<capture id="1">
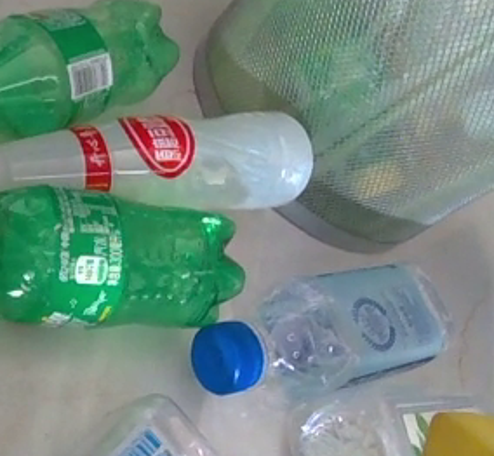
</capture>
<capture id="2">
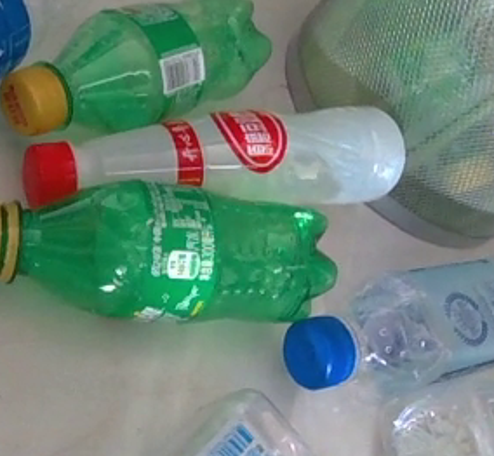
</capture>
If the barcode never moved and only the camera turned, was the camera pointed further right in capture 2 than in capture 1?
No.
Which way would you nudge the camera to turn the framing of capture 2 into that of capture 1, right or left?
Right.
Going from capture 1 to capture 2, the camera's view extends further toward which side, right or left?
Left.
